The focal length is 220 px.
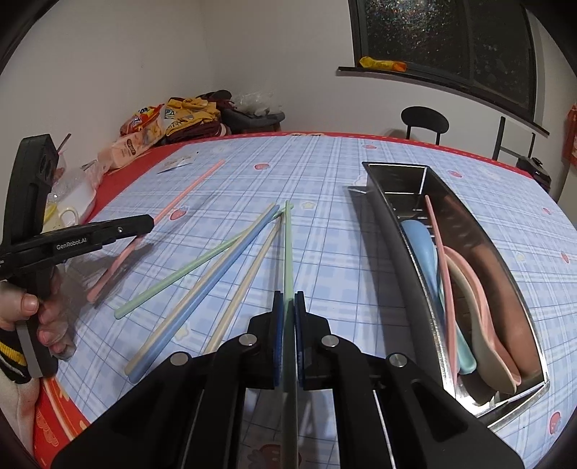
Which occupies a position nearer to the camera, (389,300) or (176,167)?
(389,300)

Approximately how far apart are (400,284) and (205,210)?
23.8 centimetres

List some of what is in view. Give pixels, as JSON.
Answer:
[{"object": "green chopstick", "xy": [287, 253]}]

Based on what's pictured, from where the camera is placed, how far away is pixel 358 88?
3.039ft

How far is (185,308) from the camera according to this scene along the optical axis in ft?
0.527

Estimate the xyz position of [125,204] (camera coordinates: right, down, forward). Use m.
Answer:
(-0.300, -0.065, 0.328)

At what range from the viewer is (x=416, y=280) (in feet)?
0.397

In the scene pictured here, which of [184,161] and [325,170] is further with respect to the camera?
[184,161]

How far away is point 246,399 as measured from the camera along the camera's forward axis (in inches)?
4.36

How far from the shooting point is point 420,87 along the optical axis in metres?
0.804

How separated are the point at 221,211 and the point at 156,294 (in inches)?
5.13

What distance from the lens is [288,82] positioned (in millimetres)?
989

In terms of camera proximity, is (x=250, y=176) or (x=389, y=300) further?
(x=250, y=176)

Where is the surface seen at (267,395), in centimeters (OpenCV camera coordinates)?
(-1.2, 9.6, 11.3)

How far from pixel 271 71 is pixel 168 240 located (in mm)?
1177

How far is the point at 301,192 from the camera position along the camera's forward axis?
283 millimetres

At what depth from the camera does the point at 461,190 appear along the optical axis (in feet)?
0.868

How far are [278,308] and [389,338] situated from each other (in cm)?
8.7
